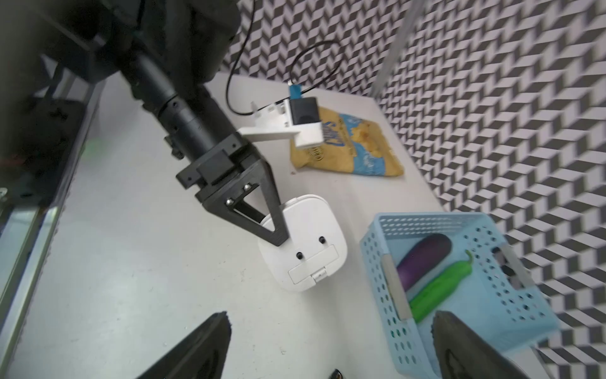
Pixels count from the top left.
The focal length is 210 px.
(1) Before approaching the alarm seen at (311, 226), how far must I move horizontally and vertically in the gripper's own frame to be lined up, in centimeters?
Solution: left by 0.7 cm; down by 2.4 cm
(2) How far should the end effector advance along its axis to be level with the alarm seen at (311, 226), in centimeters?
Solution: approximately 10.5 cm
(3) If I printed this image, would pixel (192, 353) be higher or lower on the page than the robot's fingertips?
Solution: lower
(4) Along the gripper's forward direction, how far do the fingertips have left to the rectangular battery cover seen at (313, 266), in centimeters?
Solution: approximately 8.9 cm
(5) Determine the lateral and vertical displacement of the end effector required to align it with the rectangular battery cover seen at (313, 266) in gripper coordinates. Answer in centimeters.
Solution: left by 0.6 cm; down by 5.5 cm
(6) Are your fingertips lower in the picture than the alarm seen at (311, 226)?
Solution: yes
